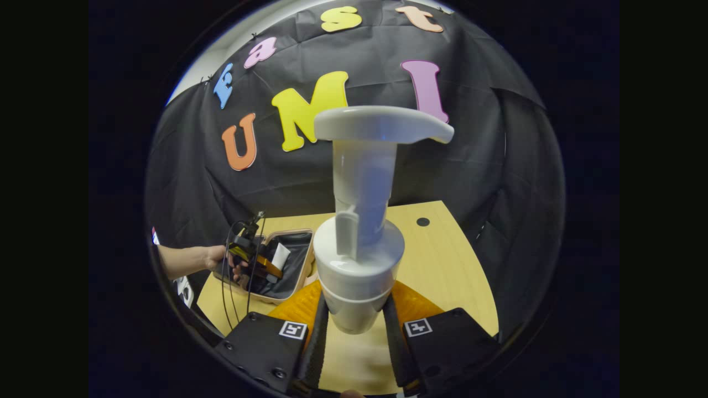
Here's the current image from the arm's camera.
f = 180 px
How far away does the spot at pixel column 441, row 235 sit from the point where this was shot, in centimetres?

Around 57.0 cm.

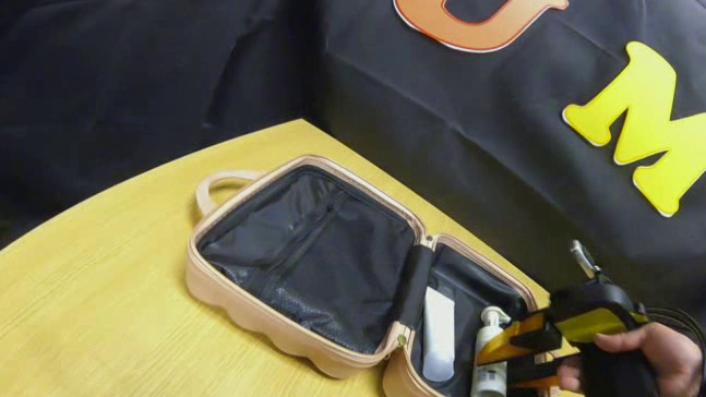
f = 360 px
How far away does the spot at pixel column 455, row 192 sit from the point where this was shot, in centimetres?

Around 73.2 cm.

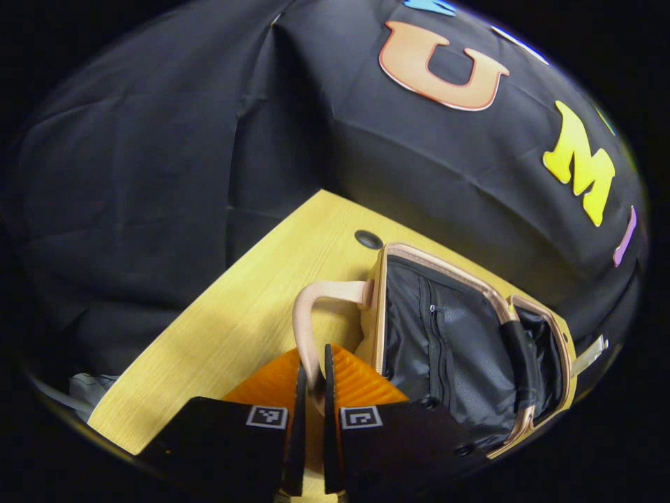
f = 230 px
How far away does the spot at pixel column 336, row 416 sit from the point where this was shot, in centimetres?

Around 6.4 cm.

